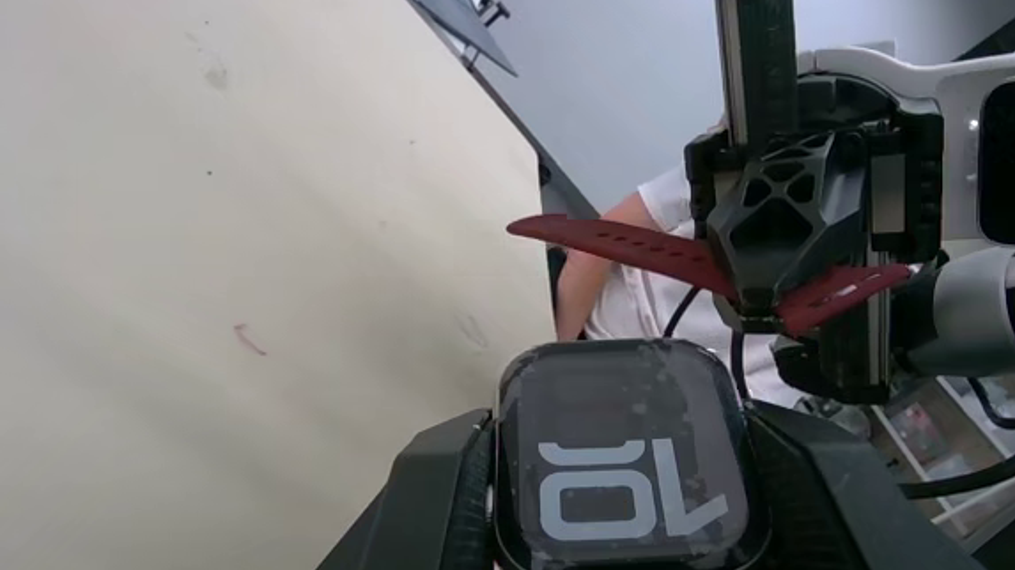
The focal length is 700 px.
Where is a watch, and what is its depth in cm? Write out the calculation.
Position in the image: (631, 519)
Edge pixels: (500, 562), (764, 562)
Span in the image = 764 - 500 = 264 px
True span ≈ 3.1 cm
Distance = focal length × true span / span in the image = 700 × 3.1 / 264 = 8.2 cm
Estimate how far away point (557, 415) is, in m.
0.096
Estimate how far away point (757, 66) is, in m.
0.153
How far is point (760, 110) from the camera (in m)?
0.155
